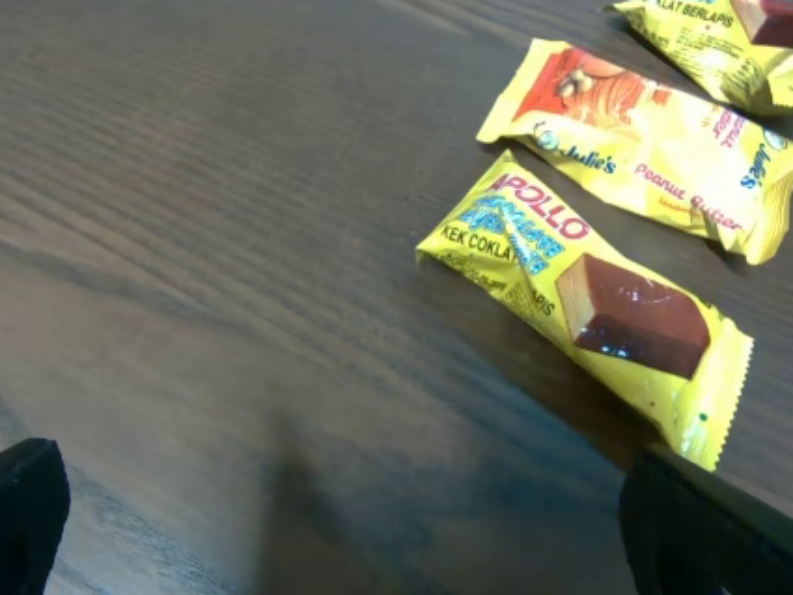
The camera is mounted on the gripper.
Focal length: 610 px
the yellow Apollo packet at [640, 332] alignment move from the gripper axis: 9.2 centimetres to the right, 2.8 centimetres down.
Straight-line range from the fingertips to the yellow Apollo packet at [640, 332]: 12.7 centimetres.
